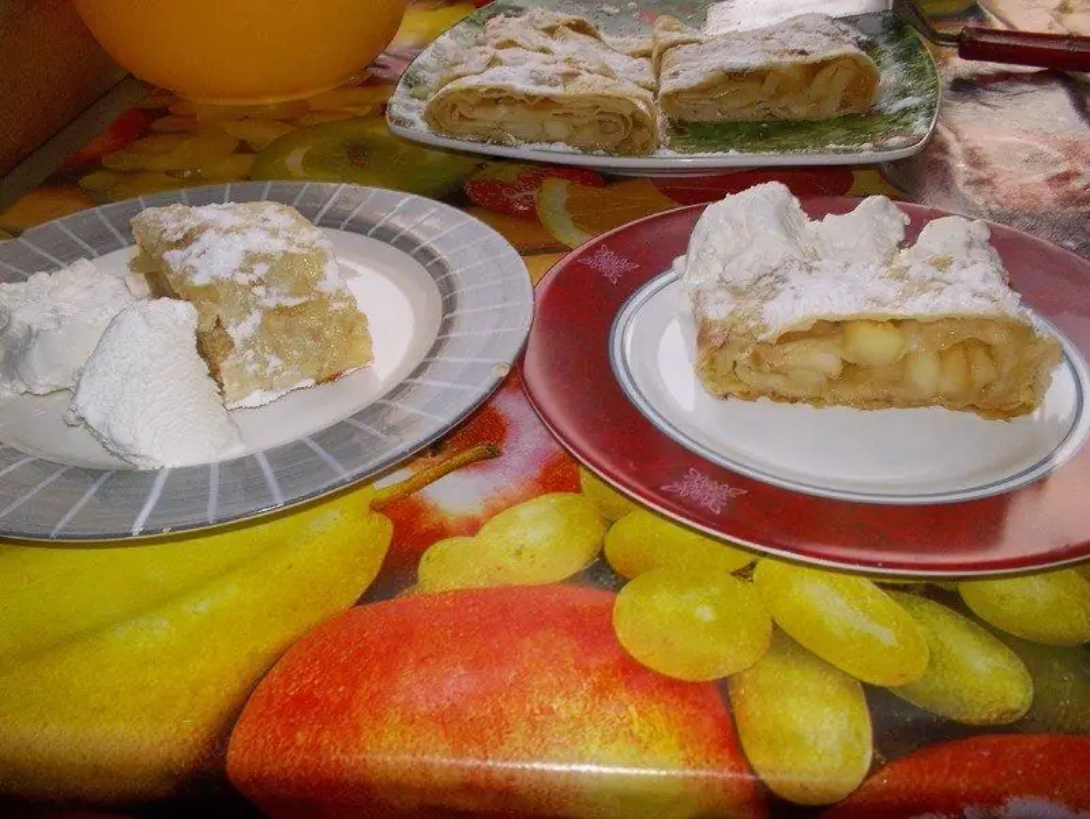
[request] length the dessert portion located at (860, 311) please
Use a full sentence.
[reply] The estimated length of the dessert portion located at (860, 311) is 13.9 centimeters.
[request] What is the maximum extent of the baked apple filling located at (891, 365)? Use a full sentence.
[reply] The overall length of the baked apple filling located at (891, 365) works out to 12.9 centimeters.
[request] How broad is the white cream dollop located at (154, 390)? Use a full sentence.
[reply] The true width of the white cream dollop located at (154, 390) is 5.2 centimeters.
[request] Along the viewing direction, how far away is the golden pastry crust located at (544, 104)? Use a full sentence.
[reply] The distance between the lens and the golden pastry crust located at (544, 104) is 62.5 centimeters.
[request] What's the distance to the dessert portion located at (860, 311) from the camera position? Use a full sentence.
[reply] The dessert portion located at (860, 311) appears at a camera distance of 43.6 centimeters.
